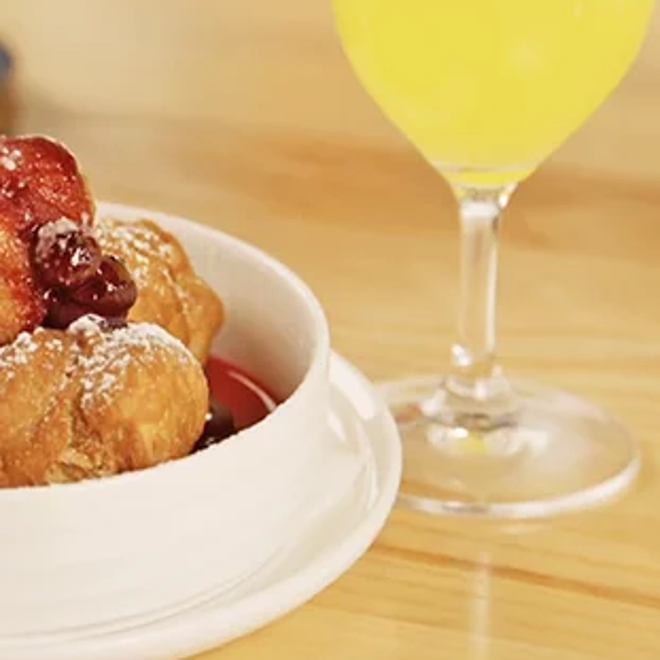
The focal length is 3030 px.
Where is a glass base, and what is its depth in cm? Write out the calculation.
Position in the image: (510, 453)
Opposite edges: (404, 444), (639, 465)
Apparent size = sqrt((639 - 404)**2 + (465 - 444)**2) = 236 px
Physical size ~ 5.9 cm
Distance = focal length * physical size / apparent size = 3030 * 5.9 / 236 = 75.8 cm
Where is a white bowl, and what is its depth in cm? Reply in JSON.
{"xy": [7, 531], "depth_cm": 62.5}
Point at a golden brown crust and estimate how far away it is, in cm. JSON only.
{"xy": [62, 410], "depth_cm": 64.5}
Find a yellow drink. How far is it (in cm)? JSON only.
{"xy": [489, 13], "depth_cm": 73.5}
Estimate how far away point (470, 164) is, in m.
0.773
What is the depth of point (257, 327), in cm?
74.3
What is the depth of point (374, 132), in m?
1.016
